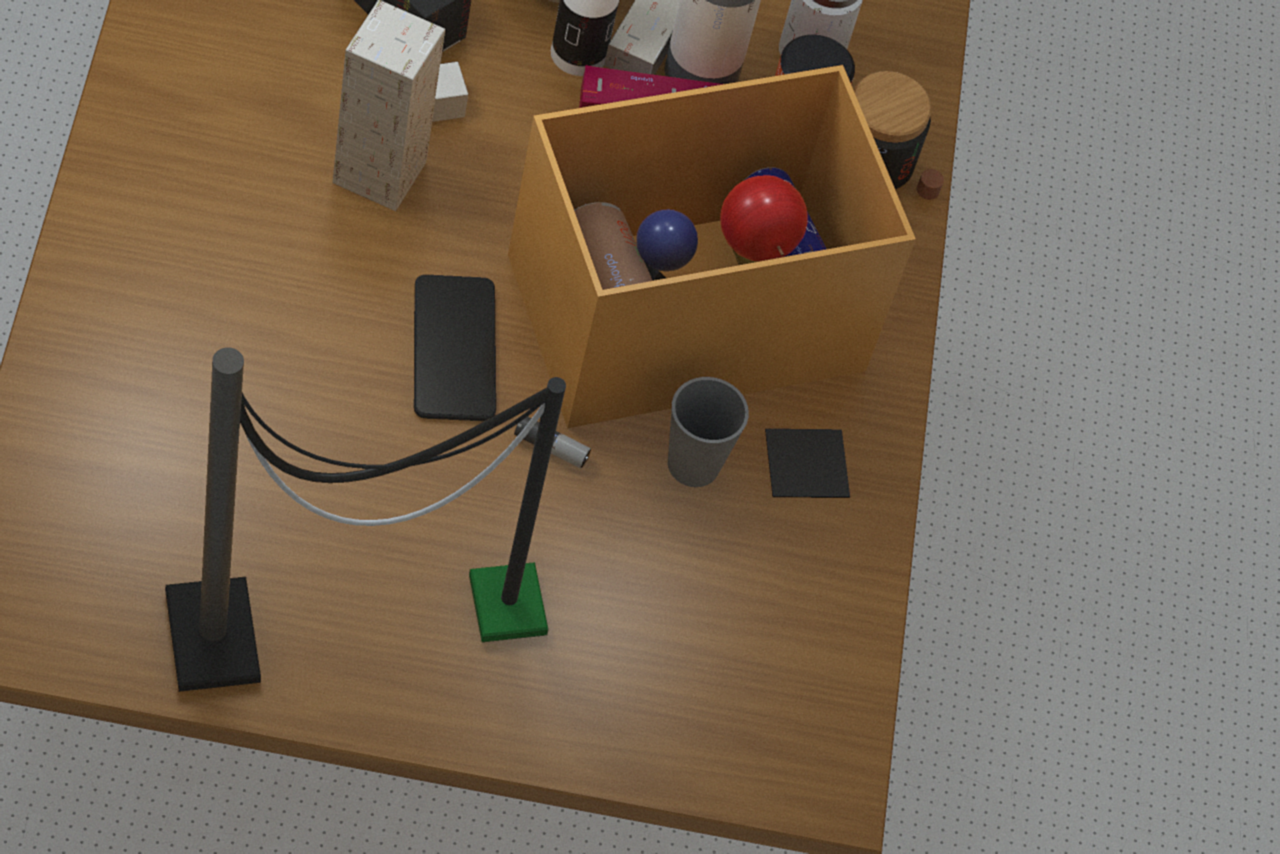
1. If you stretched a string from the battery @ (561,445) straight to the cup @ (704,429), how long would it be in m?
0.13
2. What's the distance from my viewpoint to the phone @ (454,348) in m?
2.92
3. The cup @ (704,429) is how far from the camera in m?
2.89
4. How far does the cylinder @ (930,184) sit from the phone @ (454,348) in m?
0.52
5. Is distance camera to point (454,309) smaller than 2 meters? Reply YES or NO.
NO
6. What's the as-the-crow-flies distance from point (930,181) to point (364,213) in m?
0.56
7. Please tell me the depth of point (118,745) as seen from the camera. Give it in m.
3.44
